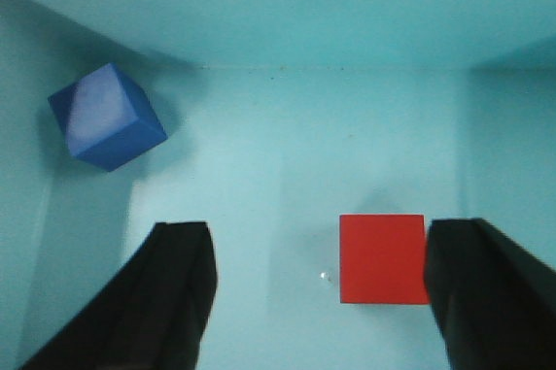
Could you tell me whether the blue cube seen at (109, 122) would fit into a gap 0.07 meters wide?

Yes.

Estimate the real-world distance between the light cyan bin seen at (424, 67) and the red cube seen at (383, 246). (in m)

0.106 meters.

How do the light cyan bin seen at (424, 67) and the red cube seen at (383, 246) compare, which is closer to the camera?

The red cube.

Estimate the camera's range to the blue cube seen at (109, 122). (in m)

0.230 meters.

